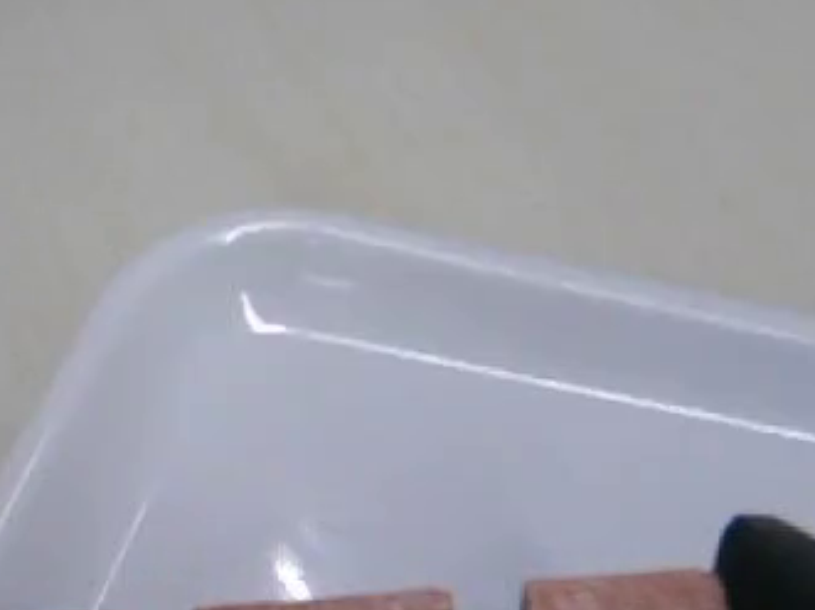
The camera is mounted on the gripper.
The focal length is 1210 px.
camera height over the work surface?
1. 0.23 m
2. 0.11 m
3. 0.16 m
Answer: 3
